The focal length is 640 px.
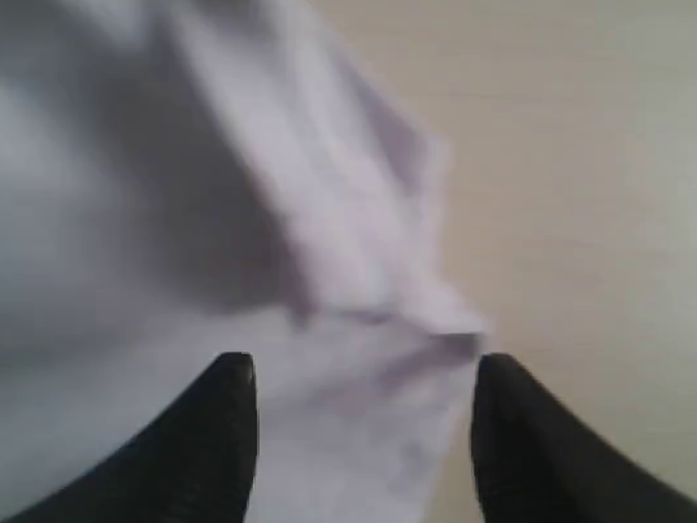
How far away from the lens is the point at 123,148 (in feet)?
0.569

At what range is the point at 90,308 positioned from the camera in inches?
7.08

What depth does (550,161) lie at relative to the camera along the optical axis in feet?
0.641

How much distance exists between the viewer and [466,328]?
0.198 m

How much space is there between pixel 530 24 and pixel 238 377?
142 mm

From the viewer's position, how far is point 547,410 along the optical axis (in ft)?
0.312

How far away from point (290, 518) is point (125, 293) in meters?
0.081

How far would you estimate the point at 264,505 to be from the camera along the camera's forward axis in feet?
0.632

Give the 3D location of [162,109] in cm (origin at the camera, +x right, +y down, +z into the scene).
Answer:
(-5.0, -4.1, 17.3)

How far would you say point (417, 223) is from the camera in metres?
0.191

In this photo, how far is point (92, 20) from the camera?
0.543ft

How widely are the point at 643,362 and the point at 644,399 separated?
0.48 inches

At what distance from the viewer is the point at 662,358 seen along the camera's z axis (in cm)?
21.2

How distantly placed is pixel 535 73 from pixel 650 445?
12.8 centimetres

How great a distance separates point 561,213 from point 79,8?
149mm

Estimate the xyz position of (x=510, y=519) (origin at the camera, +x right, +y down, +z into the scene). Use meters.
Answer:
(0.024, 0.039, 0.099)

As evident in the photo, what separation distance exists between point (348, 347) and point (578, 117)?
0.100 metres

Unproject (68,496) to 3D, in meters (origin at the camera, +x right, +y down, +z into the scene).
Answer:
(-0.031, 0.026, 0.074)
